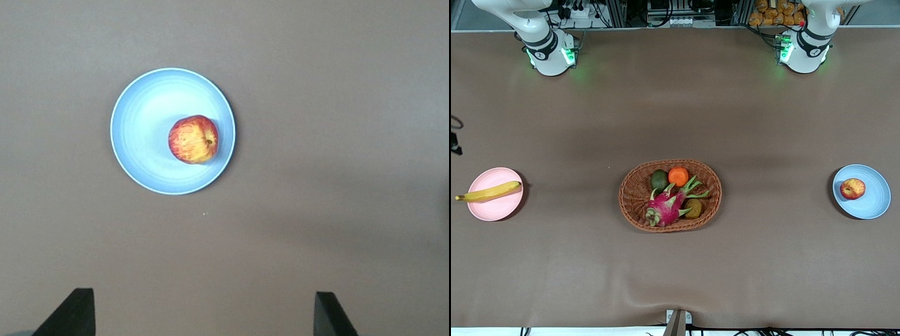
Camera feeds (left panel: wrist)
Tell me if the apple at (195, 140) is wider than 100 mm.
no

How far apart are the apple at (195, 140) and the blue plate at (143, 120) in real space, point to point (mm)?
119 mm

So how far away from us is the blue plate at (143, 120) in this picture (mm)?
607 mm

Checking: how far is the apple at (195, 140) from my camera right now (mm)?
540 mm

